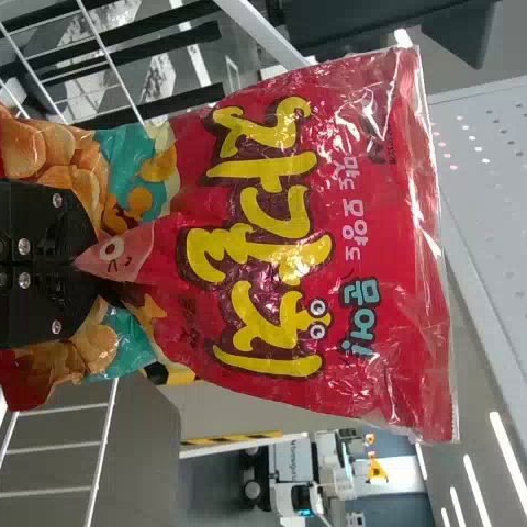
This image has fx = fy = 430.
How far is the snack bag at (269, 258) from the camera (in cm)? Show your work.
True size: about 13.4 cm
Edge pixels: (94, 274), (438, 243)
Size in pixels = sqrt((438 - 94)^2 + (274 - 243)^2) = 345 px
Distance from the camera = focal length * true size / size in pixels = 430 * 13.4 / 345 = 16.7 cm
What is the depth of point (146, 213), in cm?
18.8
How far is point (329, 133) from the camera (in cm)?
16.5
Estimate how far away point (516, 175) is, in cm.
33.4
